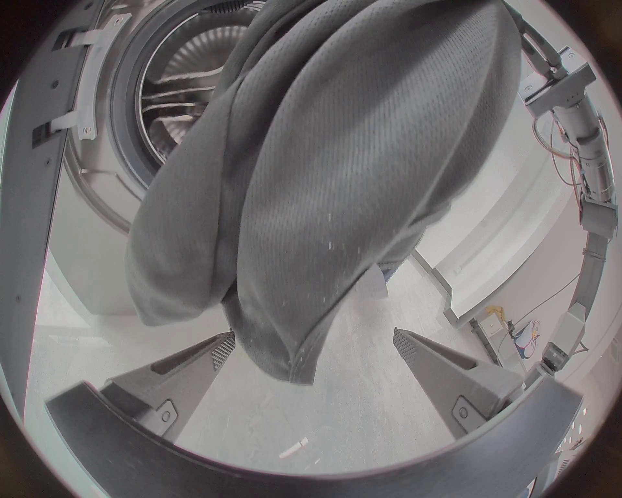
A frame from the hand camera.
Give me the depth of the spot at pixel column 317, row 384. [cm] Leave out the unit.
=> 40.8
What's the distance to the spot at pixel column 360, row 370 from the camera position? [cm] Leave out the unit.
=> 50.3
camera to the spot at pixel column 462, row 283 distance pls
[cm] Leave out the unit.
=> 167.1
